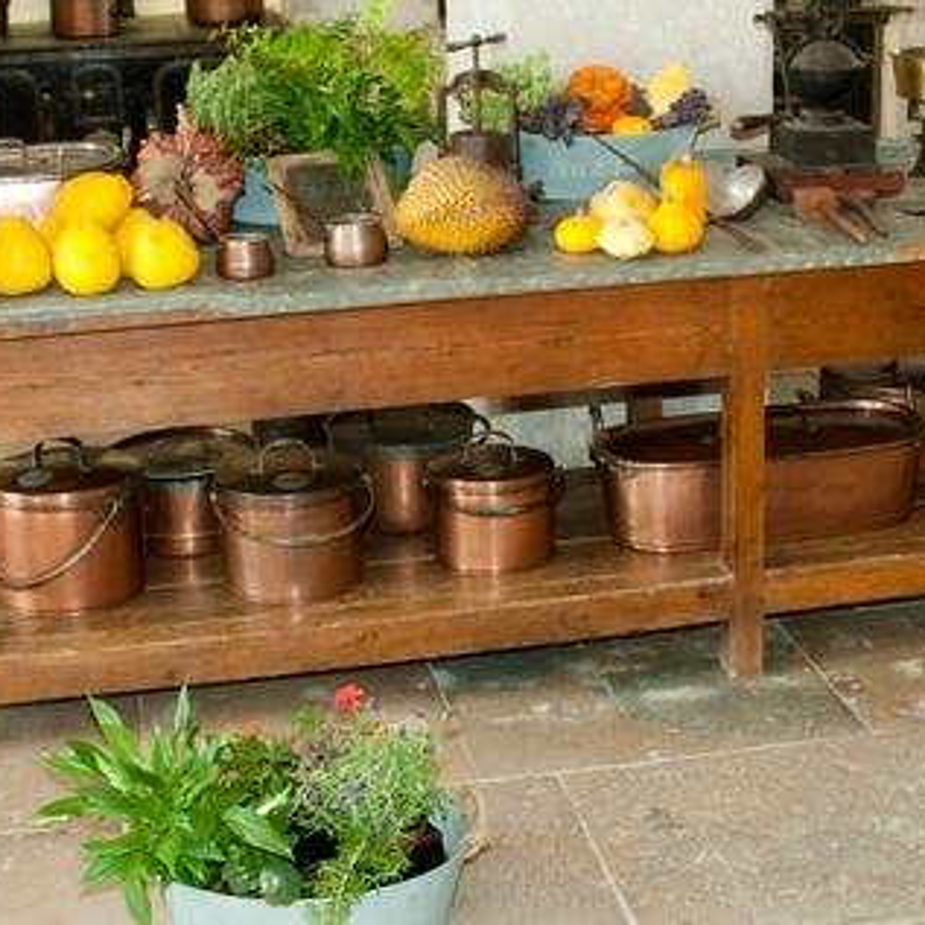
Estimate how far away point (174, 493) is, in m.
4.473
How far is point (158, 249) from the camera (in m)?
3.930
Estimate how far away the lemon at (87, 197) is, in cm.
403.9
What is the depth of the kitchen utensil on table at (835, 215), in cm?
446.5
